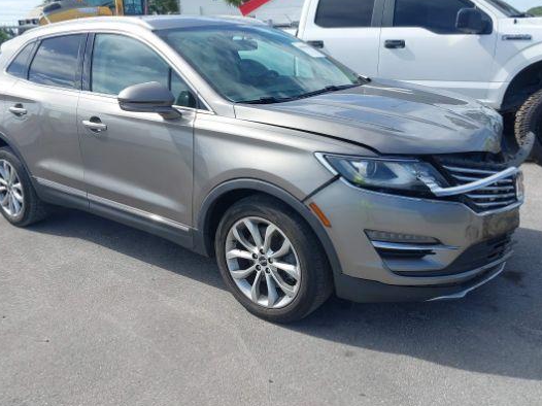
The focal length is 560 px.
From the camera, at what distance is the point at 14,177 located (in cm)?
493

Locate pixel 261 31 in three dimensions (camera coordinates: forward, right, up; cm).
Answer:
(443, -8, 137)

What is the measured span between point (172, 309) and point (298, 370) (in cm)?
101

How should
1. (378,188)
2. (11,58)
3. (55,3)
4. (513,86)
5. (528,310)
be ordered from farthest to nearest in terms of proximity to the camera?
1. (55,3)
2. (513,86)
3. (11,58)
4. (528,310)
5. (378,188)

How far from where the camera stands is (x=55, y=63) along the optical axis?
444 centimetres

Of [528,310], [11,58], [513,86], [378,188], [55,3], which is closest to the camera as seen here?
[378,188]

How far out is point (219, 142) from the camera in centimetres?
329

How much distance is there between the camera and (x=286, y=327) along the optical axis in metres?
3.34

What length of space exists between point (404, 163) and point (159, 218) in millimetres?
1722

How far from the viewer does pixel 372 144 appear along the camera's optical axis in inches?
113

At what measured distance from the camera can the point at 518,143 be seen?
20.8 ft

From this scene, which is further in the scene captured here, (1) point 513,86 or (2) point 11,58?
(1) point 513,86

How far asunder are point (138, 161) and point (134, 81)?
22.3 inches

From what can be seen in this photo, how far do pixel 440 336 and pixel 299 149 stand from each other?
1.31 metres

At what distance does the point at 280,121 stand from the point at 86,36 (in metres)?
1.98

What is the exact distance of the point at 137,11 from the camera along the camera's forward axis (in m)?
17.6

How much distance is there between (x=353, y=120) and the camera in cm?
306

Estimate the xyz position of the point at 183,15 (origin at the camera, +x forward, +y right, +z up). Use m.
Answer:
(4.31, -0.68, 1.46)

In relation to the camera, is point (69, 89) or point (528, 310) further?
point (69, 89)

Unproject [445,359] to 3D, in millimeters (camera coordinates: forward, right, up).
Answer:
(2995, 912, -816)

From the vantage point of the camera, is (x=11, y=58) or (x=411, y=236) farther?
(x=11, y=58)

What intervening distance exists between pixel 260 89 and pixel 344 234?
124 centimetres

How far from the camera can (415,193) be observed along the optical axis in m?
2.83
